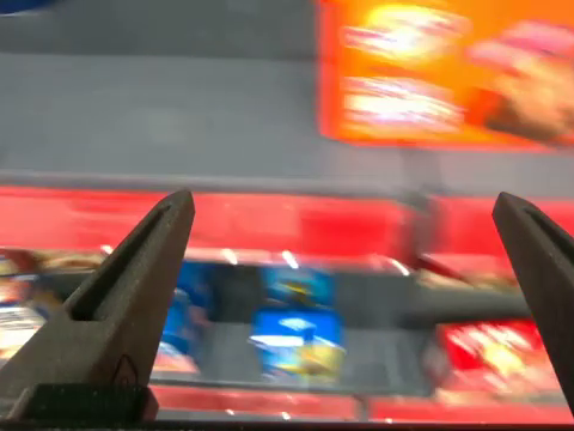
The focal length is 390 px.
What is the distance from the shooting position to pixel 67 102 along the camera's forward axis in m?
0.301

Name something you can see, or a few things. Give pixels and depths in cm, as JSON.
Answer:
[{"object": "orange box", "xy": [500, 72], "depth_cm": 20.7}]

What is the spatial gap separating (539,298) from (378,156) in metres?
0.163

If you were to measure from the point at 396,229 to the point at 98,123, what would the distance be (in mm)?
216

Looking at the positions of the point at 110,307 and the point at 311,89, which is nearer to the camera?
the point at 110,307

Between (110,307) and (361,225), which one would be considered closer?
(110,307)

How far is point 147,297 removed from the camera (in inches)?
3.59

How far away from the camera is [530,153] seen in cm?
23.8

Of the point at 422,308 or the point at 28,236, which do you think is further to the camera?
the point at 422,308

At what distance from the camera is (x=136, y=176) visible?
0.815 feet

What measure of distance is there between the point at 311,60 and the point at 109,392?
0.298 metres

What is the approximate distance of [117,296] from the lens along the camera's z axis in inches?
3.38

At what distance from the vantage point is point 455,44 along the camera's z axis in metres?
0.199

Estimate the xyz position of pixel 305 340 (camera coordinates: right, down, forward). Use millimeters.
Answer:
(23, 151, 473)

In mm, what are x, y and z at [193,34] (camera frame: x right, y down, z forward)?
(-82, -161, 353)

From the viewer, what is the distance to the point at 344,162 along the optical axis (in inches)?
9.59

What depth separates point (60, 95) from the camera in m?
0.307

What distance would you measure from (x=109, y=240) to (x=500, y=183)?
0.246 m
